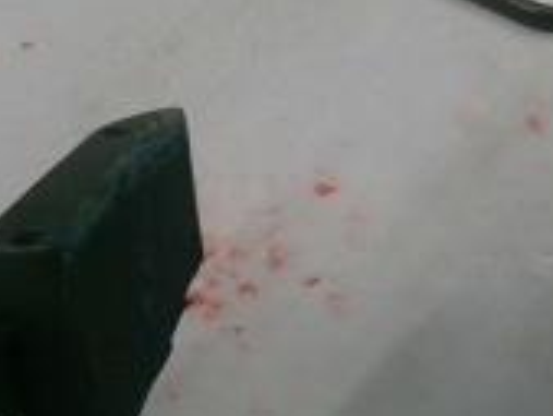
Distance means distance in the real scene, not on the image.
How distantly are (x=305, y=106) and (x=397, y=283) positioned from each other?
50 mm

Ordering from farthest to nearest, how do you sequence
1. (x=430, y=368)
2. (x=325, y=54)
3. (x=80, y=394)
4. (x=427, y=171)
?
(x=325, y=54), (x=427, y=171), (x=430, y=368), (x=80, y=394)

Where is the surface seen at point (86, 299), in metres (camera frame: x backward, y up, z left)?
(-0.078, -0.009, 0.019)

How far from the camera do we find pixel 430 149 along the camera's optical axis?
0.472 ft

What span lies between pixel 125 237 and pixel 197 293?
0.059 metres

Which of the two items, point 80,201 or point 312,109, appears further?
point 312,109

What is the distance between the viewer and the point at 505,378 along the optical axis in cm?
11.5

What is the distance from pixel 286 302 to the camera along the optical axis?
13.6 centimetres

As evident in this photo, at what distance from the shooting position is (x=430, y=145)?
0.474 feet

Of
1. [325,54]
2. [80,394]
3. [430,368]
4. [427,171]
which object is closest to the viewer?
[80,394]

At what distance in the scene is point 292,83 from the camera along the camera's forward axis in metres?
0.165

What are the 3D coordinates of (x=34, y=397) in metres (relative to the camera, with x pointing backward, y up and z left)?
(-0.079, -0.020, 0.025)

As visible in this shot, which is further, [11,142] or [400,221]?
[11,142]

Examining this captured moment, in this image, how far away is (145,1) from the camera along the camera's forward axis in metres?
0.197

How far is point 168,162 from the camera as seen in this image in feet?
0.326

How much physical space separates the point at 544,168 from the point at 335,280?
4.7 centimetres

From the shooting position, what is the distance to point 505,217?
0.131 m

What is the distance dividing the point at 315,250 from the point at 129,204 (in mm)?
59

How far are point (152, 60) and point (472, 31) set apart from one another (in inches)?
3.13

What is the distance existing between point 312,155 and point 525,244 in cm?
5.0

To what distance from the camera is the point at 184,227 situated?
104 millimetres

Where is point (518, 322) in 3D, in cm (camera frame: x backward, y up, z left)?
(-11.9, -2.0, -4.2)

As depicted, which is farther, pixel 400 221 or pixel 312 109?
pixel 312 109
